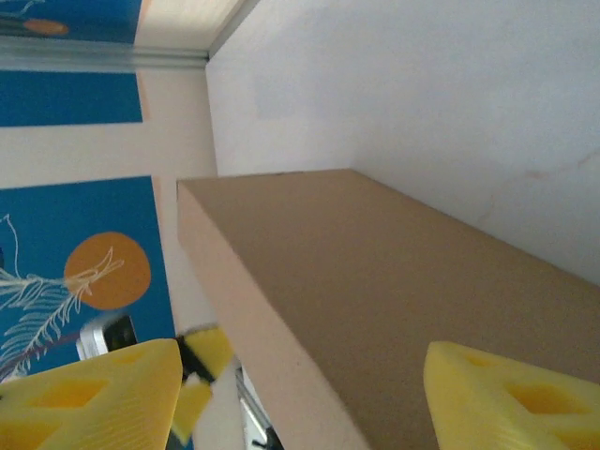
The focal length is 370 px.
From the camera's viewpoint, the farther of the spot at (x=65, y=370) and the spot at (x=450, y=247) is the spot at (x=450, y=247).
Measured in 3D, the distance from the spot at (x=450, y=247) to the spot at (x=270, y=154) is 350 millimeters.
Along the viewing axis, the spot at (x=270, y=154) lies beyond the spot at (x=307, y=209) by 272 millimeters.
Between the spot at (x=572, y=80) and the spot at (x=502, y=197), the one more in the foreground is the spot at (x=572, y=80).
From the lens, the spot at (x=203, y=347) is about 386 millimeters away.
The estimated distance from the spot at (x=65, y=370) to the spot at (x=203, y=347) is 333 millimeters.
